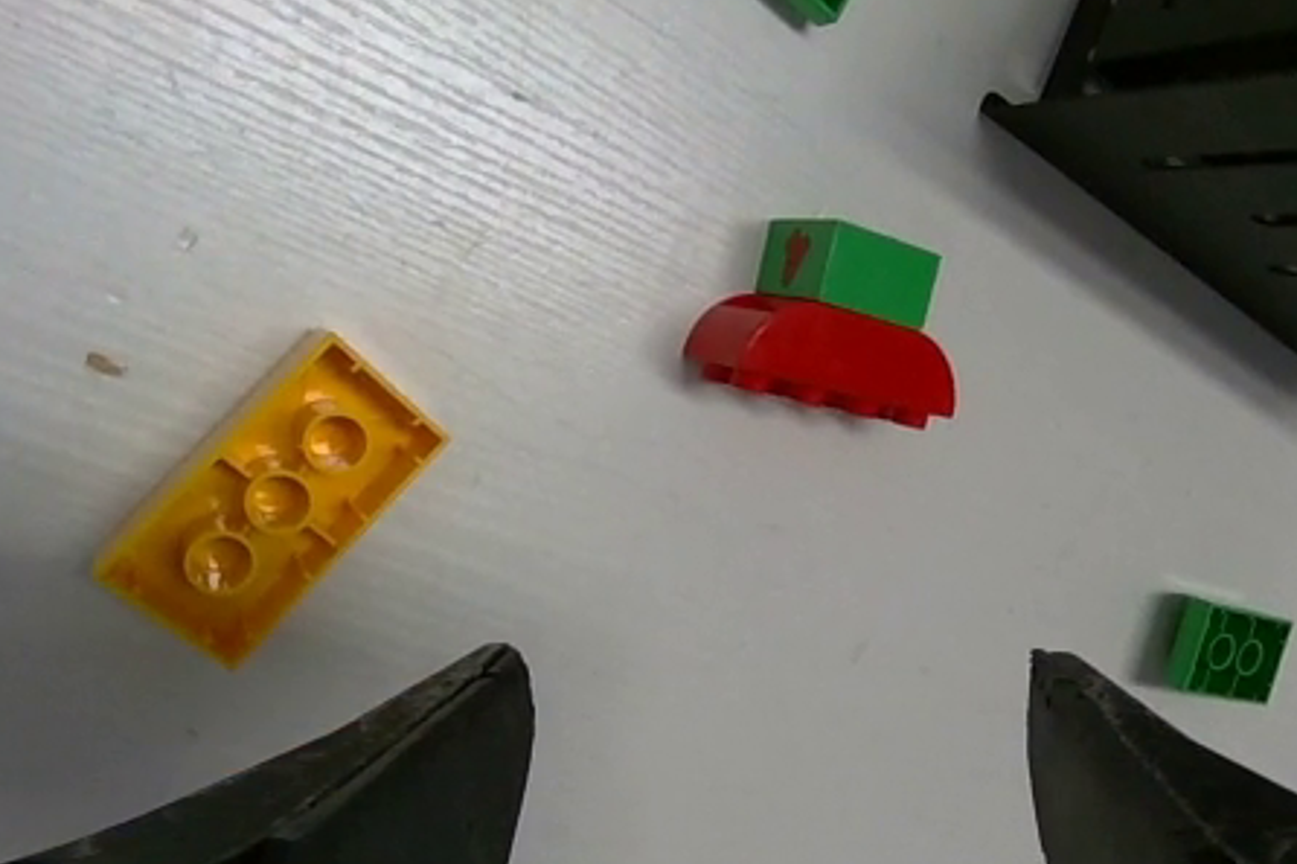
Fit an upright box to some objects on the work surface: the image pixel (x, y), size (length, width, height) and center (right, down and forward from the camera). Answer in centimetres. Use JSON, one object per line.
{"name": "red curved toy brick", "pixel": [806, 353], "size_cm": [6.3, 2.3, 3.2], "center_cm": [4.1, -1.9, 28.6]}

